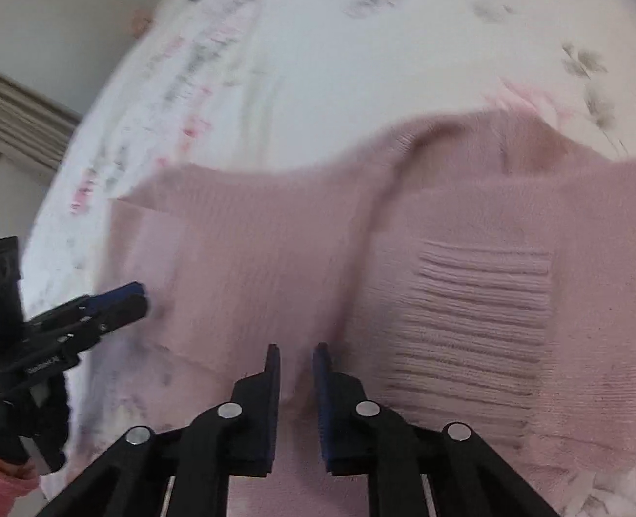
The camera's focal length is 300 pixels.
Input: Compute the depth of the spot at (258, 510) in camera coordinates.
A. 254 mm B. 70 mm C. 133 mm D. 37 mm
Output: C
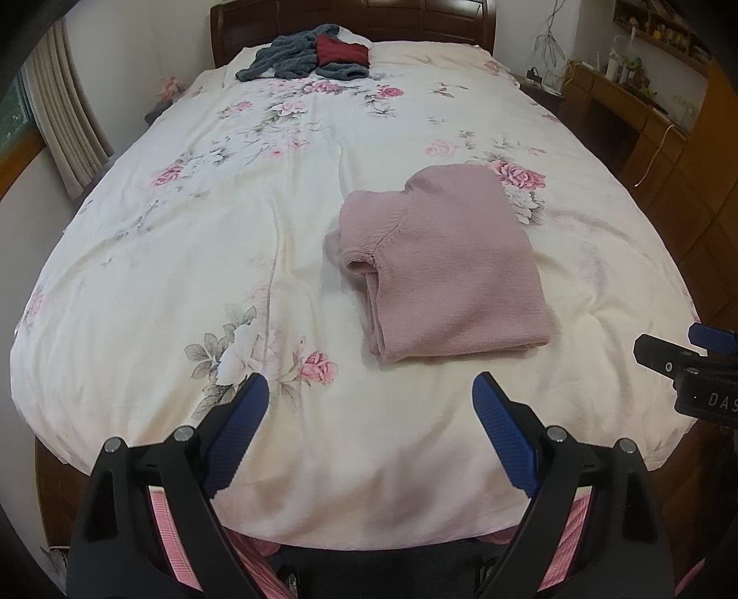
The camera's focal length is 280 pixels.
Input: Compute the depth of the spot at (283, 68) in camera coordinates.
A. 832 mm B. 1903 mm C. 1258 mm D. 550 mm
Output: A
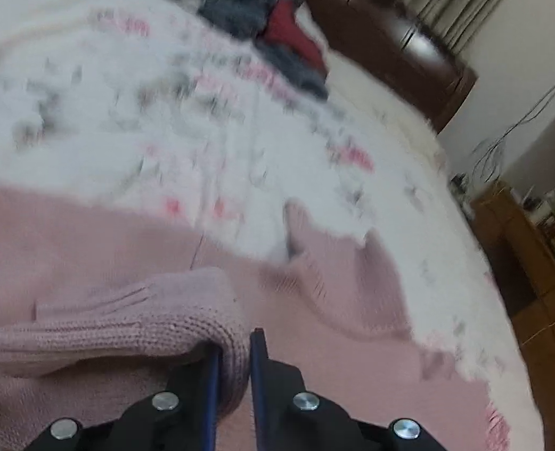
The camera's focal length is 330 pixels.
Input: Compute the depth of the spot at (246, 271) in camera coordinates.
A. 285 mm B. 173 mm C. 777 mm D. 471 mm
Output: A
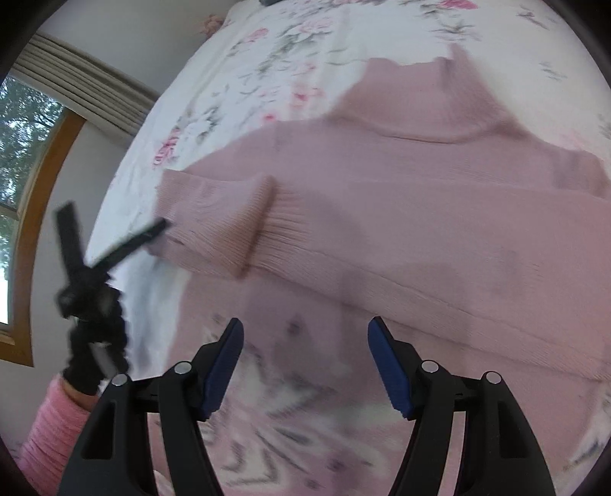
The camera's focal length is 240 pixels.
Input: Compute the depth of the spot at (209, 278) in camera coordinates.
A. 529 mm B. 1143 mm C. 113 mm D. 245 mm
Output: D
